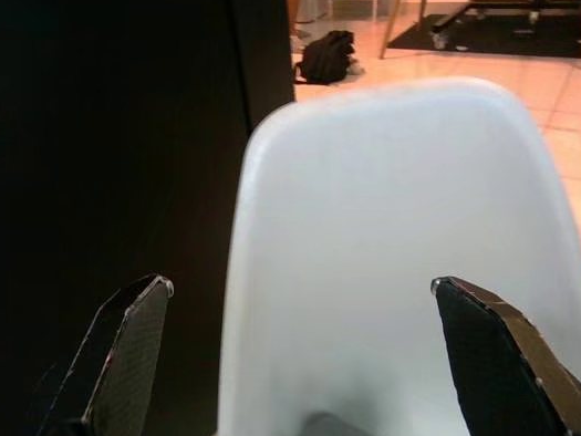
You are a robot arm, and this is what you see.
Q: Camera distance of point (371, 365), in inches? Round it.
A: Around 18 inches.
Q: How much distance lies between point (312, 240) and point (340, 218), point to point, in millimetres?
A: roughly 32 millimetres
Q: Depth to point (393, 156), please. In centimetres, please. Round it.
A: 41 centimetres, roughly.
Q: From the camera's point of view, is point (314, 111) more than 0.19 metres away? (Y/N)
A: Y
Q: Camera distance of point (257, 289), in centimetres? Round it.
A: 41 centimetres or so.
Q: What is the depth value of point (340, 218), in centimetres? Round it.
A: It's roughly 42 centimetres from the lens.
